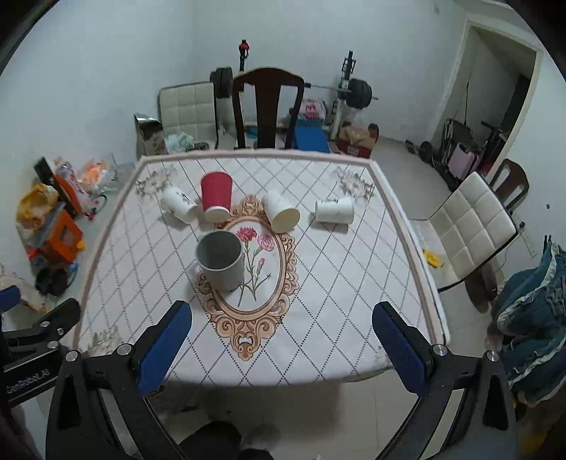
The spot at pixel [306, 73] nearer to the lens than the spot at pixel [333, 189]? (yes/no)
no

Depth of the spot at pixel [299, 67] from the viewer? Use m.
1.68 m

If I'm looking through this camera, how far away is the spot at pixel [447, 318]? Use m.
1.07 m

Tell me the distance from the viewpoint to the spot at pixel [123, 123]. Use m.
0.78 m

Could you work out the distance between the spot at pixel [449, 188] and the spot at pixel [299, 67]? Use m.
2.23 m

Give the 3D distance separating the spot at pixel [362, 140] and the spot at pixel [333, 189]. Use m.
1.71 m

